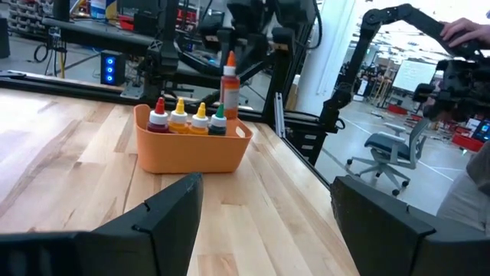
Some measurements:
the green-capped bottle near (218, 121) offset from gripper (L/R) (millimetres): left: 64
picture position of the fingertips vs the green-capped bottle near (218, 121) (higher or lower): lower
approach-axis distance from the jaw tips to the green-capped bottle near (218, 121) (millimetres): 342
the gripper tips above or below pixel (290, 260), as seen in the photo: above
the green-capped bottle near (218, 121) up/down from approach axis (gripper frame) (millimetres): down: 68
